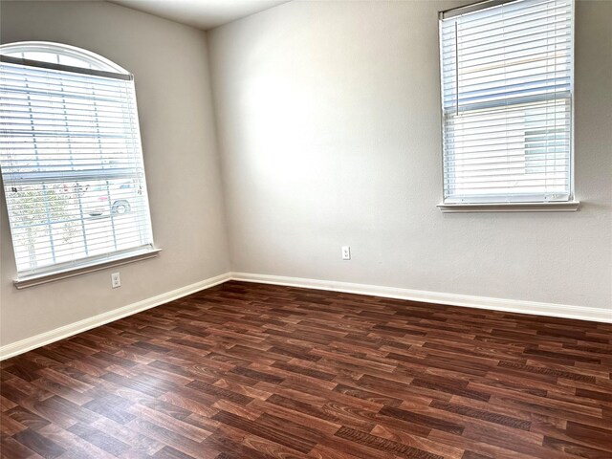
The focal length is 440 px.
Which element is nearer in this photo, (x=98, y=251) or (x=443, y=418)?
(x=443, y=418)

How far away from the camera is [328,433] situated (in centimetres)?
188

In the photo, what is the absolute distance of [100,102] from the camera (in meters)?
3.50

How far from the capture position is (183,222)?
13.7 ft

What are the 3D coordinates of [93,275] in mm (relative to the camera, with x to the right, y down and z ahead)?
(-1678, 366, 3453)

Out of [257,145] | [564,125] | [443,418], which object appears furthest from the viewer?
[257,145]

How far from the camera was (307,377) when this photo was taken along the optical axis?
2391mm

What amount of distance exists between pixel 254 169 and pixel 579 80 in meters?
2.74

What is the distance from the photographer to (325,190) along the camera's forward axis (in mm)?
3906

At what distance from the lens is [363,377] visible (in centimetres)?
235

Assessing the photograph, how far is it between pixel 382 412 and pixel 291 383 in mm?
540

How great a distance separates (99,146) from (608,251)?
3.76 meters

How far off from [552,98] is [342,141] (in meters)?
1.56

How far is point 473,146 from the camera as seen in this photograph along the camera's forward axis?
3.17 metres

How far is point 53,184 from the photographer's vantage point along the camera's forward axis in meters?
3.19

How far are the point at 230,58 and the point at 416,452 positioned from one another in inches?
148

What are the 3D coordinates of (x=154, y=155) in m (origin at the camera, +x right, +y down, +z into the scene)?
(-1.35, -0.66, 3.90)

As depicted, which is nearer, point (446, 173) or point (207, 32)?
point (446, 173)

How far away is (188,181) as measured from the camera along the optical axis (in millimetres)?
4219

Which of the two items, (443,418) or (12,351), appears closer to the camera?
(443,418)

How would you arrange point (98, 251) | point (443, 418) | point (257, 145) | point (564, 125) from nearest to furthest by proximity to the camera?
point (443, 418), point (564, 125), point (98, 251), point (257, 145)

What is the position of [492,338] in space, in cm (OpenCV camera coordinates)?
(117, 68, 274)

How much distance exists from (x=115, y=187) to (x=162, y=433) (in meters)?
2.28
